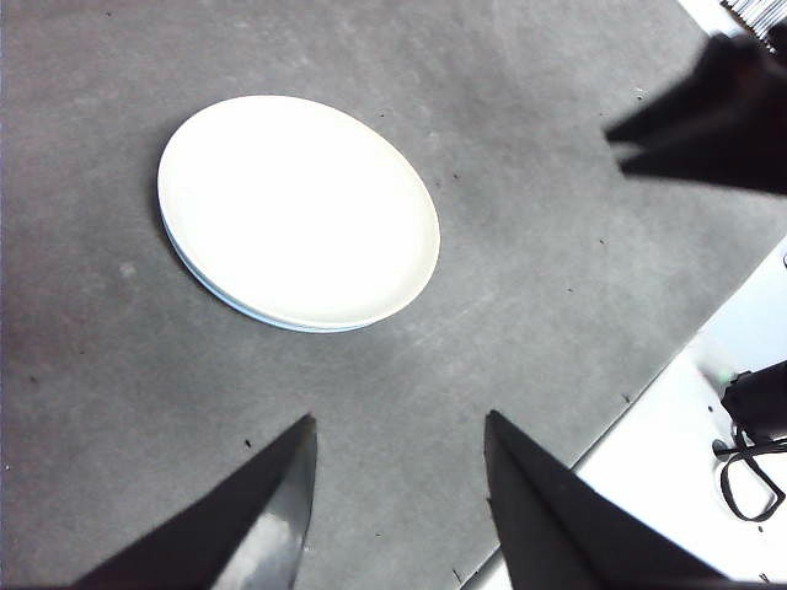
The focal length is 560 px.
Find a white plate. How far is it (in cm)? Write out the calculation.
Position in the image: (299, 215)
Edge pixels: (170, 139), (421, 289)
Apparent size = √((421 − 170)² + (289 − 139)²) = 292 px
Physical size ≈ 21.1 cm
Distance from the camera = focal length × physical size ÷ apparent size = 560 × 21.1 ÷ 292 = 40.5 cm
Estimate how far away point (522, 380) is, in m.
0.452
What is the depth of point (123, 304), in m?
0.351
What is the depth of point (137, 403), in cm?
33.0
